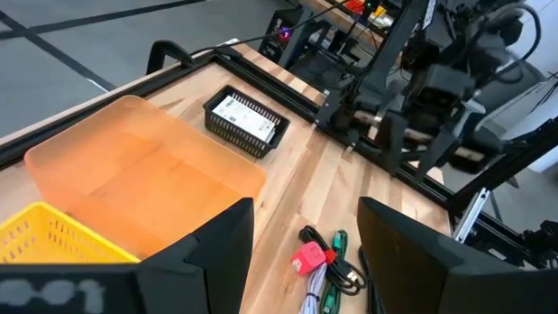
What depth would a depth sensor at the camera report for the black basket at 246,122?
A) 0.8 m B) 0.6 m C) 1.2 m
-> B)
Looking at this photo, what's the depth of the surface at 98,171?
A) 0.4 m B) 0.8 m
-> A)
Please tell me the depth of the surface at 364,170 as seen from the camera.
A) 0.3 m B) 0.5 m C) 0.2 m D) 0.7 m
-> D)
Quick one: the surface at 80,37 or the surface at 154,11, which is farther out from the camera?
A) the surface at 80,37 B) the surface at 154,11
-> B)
What's the extra depth of the surface at 303,53 beyond the surface at 404,19?
A) 1.4 m B) 3.7 m C) 2.3 m D) 0.9 m
-> C)
